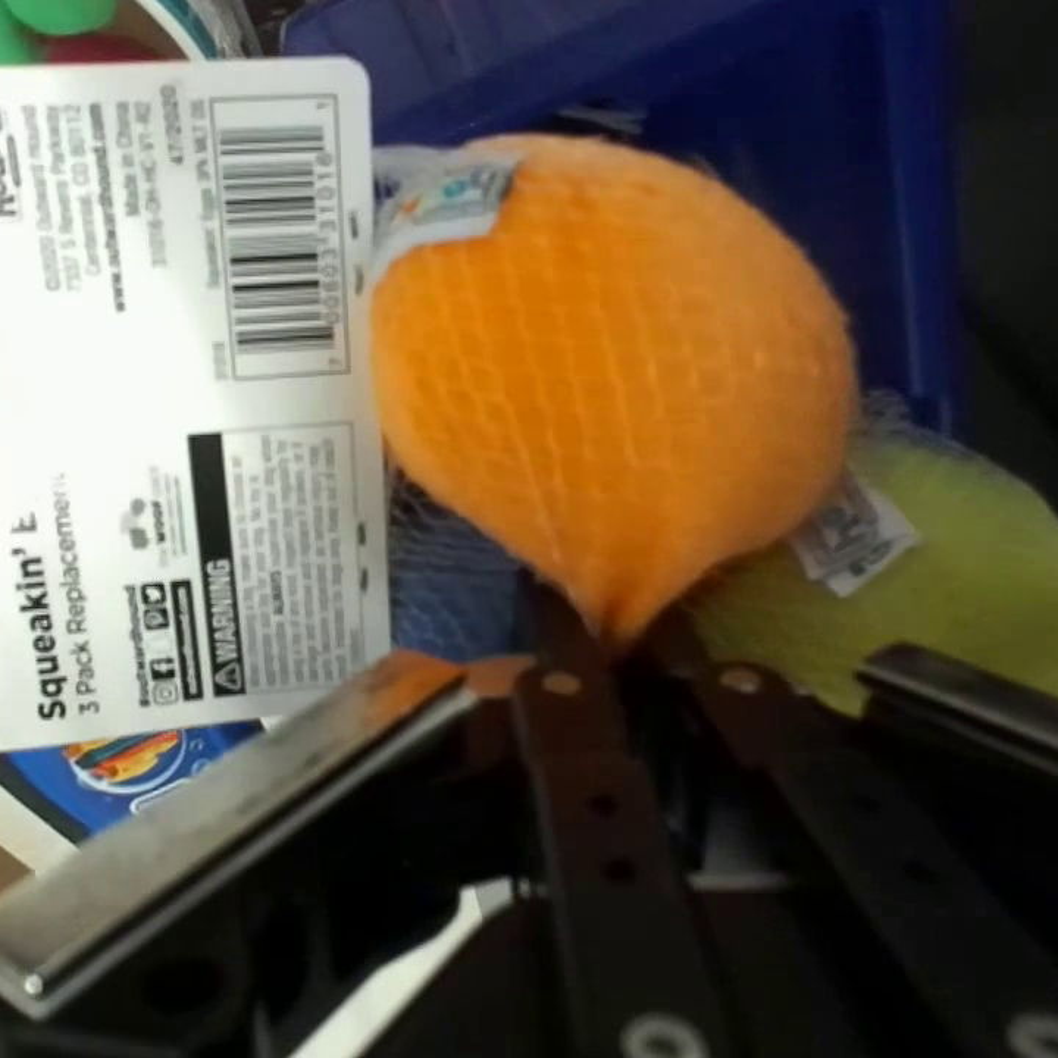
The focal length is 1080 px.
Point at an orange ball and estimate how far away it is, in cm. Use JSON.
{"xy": [617, 362], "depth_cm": 14.0}
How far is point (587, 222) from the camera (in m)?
0.14
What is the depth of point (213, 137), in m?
0.15
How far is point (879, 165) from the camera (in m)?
0.20
